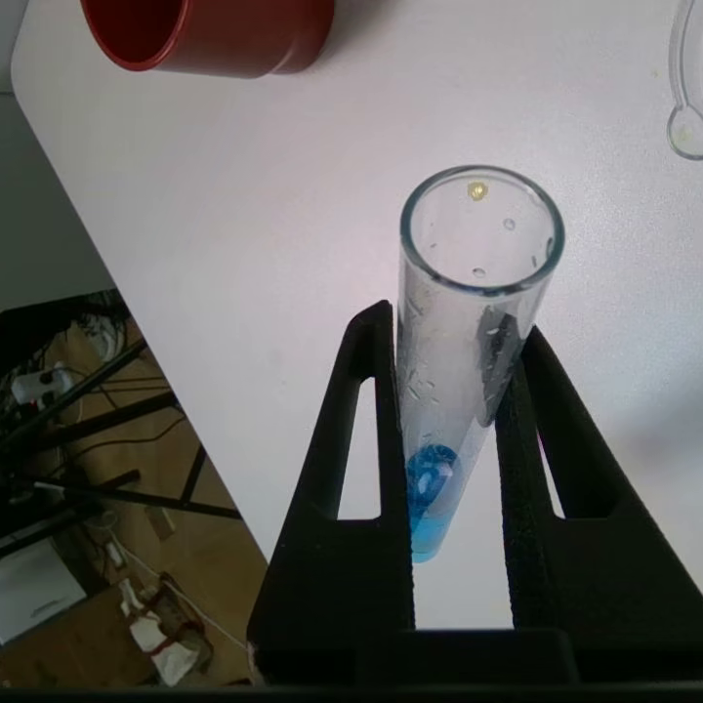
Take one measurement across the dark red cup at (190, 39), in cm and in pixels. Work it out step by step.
True size ≈ 10.5 cm
Endpoints: (95, 39), (326, 39)
Size in the image = 326 - 95 = 231 px
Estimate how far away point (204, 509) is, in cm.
153.6
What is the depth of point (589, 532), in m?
0.079
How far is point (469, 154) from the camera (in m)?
0.287
